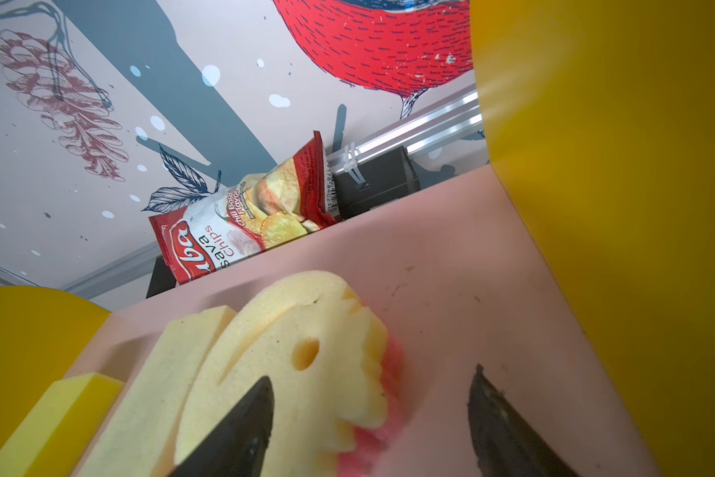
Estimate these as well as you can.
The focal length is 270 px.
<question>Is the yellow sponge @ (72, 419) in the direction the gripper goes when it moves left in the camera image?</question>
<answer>yes</answer>
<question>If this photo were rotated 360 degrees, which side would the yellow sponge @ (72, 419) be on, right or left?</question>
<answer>left</answer>
